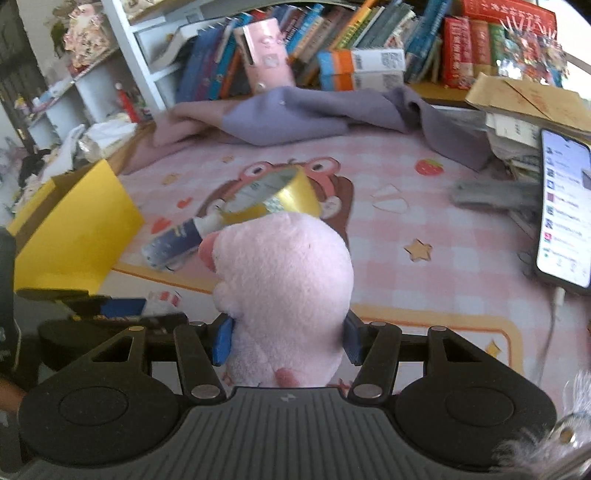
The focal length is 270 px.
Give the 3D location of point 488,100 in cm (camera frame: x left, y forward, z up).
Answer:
(-23.8, 22.4, 17.1)

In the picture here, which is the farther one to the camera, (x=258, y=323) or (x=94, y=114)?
(x=94, y=114)

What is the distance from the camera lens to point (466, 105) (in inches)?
13.47

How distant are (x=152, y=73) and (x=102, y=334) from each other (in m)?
0.64

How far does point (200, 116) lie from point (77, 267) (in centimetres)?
33.4

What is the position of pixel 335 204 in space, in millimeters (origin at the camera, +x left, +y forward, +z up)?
(-53, 296, 46)

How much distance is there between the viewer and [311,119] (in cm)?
39.2

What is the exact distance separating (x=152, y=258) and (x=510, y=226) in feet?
1.25

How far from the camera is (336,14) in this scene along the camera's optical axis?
36.1 centimetres

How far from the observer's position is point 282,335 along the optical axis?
113 millimetres

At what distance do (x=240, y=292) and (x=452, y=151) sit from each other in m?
0.34

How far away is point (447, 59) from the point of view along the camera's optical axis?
0.34 meters

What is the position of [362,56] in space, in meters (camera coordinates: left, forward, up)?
(-0.125, 0.361, 0.312)

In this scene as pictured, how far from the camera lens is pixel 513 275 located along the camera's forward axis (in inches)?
7.18

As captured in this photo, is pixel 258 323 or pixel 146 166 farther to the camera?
pixel 146 166

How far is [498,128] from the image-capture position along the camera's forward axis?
0.676ft

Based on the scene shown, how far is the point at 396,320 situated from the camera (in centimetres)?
19.4

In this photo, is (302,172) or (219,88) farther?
(219,88)

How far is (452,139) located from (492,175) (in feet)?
0.26

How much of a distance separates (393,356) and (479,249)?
20.6cm

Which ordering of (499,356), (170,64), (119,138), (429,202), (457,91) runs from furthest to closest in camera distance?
1. (170,64)
2. (119,138)
3. (457,91)
4. (429,202)
5. (499,356)

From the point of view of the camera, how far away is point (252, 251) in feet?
0.40

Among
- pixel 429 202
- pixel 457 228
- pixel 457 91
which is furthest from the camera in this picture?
pixel 457 91
